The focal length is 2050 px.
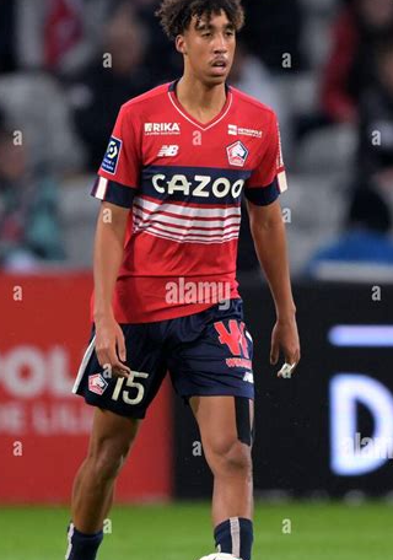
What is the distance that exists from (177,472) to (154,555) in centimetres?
305

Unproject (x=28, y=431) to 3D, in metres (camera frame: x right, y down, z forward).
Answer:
(-1.17, 1.06, 14.36)

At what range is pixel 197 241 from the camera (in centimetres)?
805

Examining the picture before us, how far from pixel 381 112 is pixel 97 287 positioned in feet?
32.4

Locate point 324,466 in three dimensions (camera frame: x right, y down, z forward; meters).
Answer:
(0.91, 1.32, 14.53)

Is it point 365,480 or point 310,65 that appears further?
point 310,65

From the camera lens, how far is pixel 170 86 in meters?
8.14

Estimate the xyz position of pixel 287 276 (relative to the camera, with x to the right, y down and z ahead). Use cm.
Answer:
(37, -1, 835)

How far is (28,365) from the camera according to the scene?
14406 millimetres

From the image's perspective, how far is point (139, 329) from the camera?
8115 millimetres

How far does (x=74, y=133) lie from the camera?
17358 mm

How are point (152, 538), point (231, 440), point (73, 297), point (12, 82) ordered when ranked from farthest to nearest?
point (12, 82) → point (73, 297) → point (152, 538) → point (231, 440)

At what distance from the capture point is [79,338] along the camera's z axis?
48.1 ft

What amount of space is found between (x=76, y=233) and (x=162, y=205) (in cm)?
882

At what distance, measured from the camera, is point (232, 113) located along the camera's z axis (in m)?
8.11

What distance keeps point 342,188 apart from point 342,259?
2136 mm

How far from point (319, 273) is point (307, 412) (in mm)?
1248

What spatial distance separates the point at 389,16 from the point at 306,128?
125cm

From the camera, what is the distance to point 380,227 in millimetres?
16120

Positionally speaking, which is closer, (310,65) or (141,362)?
(141,362)

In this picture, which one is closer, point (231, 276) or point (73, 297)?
point (231, 276)

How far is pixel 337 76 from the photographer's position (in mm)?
18102

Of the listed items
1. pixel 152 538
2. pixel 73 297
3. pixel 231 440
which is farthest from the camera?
pixel 73 297
